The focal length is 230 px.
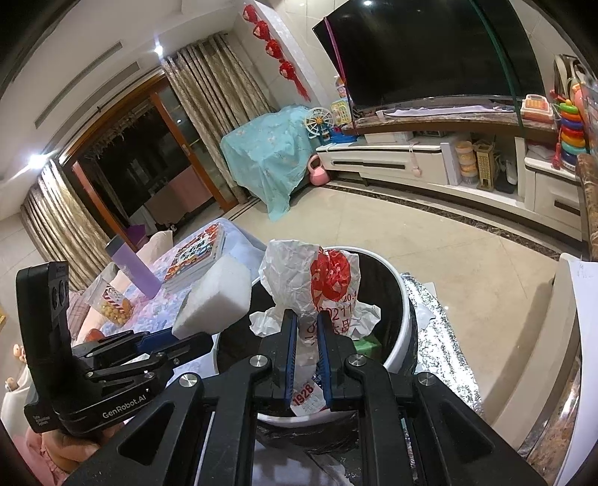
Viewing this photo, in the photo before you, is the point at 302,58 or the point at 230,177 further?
the point at 230,177

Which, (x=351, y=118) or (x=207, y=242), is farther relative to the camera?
(x=351, y=118)

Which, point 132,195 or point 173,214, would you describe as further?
point 173,214

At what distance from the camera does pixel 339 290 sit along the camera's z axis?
0.128m

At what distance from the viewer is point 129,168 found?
2.657 metres

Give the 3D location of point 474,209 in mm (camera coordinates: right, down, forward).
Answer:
(830, -235, 879)

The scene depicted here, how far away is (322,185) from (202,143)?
170.8 cm

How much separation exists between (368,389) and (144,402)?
105 millimetres

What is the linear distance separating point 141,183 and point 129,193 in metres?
0.286

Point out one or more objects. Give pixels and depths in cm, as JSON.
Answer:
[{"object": "snack jar", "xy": [112, 303], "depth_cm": 47.8}, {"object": "purple bottle", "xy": [134, 269], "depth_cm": 48.3}]

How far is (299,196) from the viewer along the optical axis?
2.024 m

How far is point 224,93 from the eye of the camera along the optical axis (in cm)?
210.3

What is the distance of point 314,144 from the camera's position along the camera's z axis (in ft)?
5.935

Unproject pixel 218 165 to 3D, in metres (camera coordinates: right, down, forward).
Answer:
(-1.005, -1.084, 2.422)

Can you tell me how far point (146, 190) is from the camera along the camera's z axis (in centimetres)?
299.6

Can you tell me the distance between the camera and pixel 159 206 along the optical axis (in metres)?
3.297

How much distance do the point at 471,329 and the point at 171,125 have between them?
10.538ft

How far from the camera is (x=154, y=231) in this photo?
340.5cm
